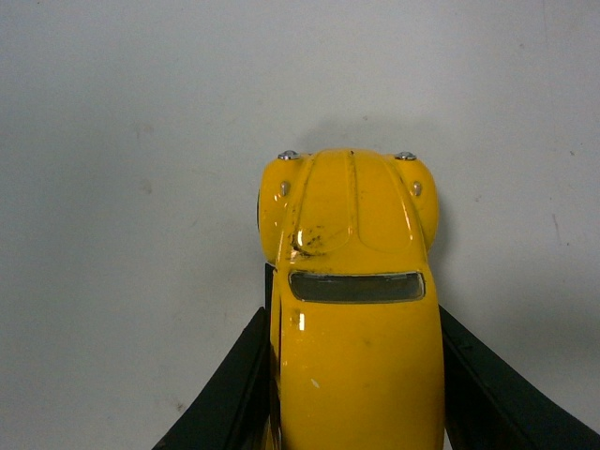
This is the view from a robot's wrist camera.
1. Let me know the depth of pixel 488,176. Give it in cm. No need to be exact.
Depth: 13 centimeters.
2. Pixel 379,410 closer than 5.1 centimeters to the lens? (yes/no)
No
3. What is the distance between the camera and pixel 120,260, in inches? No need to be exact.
5 inches or so.
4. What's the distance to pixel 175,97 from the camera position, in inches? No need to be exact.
Depth: 5 inches.
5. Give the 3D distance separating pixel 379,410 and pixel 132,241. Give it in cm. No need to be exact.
Somewhere around 9 centimeters.
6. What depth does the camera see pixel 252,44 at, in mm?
Maybe 134 millimeters.
